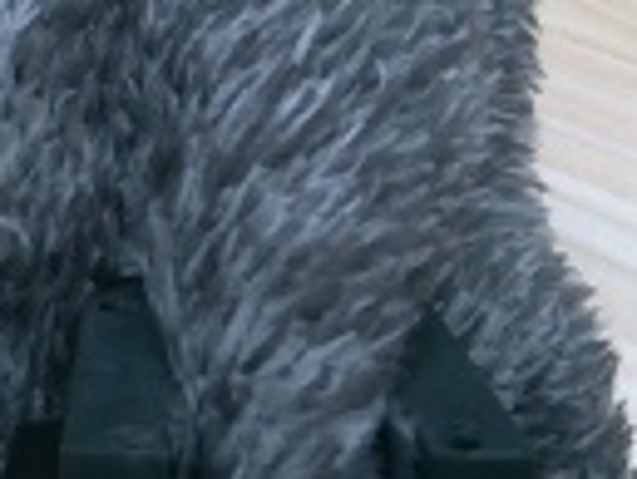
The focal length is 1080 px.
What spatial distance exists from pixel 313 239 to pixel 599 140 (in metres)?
0.208

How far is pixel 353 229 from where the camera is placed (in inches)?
3.30

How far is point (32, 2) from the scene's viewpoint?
0.301ft

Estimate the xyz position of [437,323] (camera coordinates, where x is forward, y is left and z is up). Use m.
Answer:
(0.094, -0.010, -0.007)

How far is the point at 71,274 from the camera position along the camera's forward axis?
0.305 feet

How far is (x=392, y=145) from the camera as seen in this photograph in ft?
0.284

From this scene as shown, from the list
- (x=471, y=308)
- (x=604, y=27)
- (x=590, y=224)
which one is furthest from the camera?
(x=604, y=27)

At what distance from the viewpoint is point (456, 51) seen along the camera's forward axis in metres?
0.091

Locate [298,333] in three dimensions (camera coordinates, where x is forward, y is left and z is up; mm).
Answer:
(81, 2, -7)

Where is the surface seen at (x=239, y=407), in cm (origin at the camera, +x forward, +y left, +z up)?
(8.0, 0.6, -1.3)

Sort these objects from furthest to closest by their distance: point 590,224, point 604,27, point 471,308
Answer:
point 604,27 > point 590,224 > point 471,308

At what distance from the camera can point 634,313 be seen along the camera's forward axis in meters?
0.251

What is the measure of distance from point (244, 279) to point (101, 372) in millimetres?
13

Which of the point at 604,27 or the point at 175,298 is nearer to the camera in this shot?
the point at 175,298

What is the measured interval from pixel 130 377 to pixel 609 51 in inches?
9.40

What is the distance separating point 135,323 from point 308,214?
18 millimetres

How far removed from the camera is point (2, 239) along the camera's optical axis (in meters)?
0.090

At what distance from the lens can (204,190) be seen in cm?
8.5

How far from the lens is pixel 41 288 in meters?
0.092

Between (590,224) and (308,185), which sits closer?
(308,185)

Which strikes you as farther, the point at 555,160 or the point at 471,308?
the point at 555,160
